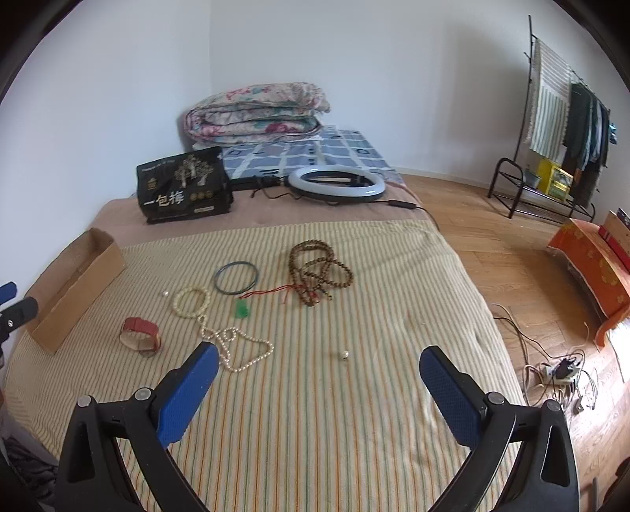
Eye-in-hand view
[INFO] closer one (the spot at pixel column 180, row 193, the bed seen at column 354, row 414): the bed seen at column 354, row 414
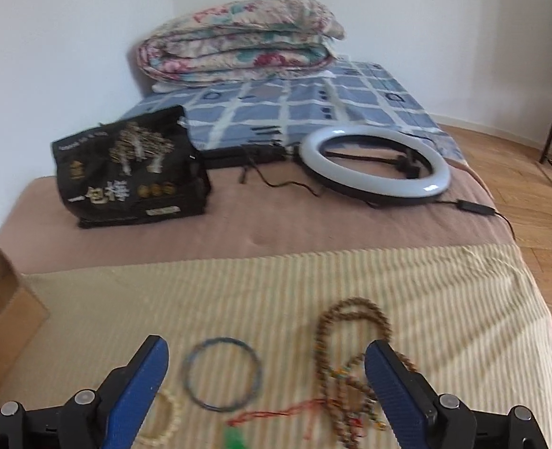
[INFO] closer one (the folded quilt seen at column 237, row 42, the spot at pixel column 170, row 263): the spot at pixel column 170, row 263
